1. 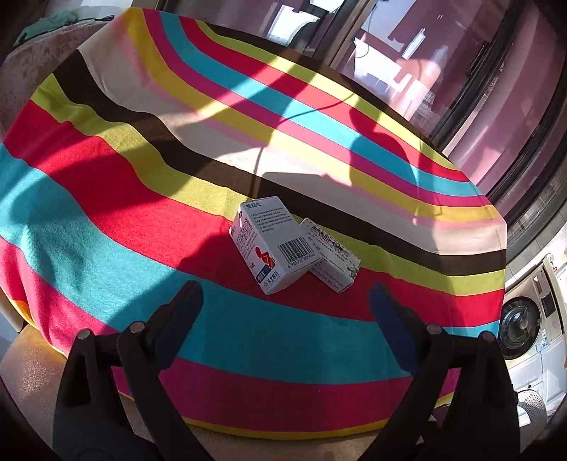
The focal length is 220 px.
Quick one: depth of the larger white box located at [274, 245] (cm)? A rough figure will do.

15 cm from the camera.

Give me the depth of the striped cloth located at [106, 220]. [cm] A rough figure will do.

13 cm.

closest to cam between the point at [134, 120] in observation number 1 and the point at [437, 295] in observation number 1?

The point at [134, 120] in observation number 1 is closer to the camera.

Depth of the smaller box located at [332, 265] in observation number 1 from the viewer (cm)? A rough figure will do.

That's 19 cm.

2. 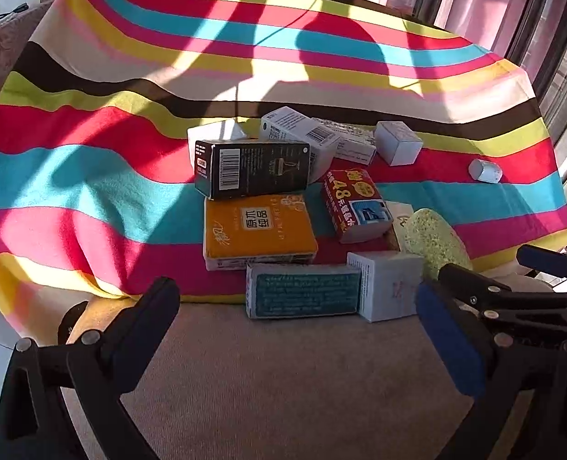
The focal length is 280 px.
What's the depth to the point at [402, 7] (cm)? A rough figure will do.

The depth is 58 cm.

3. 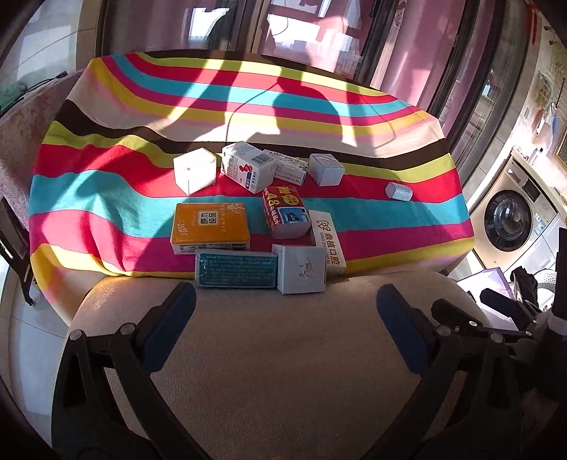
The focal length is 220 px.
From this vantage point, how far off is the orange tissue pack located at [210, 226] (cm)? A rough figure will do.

Around 19 cm.

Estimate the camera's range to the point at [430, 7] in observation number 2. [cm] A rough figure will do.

The camera is 53 cm from the point at [430, 7] in observation number 2.

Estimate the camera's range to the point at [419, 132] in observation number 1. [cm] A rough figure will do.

It's roughly 50 cm from the lens.

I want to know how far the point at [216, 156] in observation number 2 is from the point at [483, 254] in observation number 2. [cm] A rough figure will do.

The distance is about 26 cm.

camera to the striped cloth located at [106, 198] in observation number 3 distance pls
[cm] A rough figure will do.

17 cm, roughly.

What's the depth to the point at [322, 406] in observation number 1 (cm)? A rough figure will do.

Its depth is about 12 cm.

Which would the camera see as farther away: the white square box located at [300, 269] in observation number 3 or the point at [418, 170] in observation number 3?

The point at [418, 170] in observation number 3, I'd say.

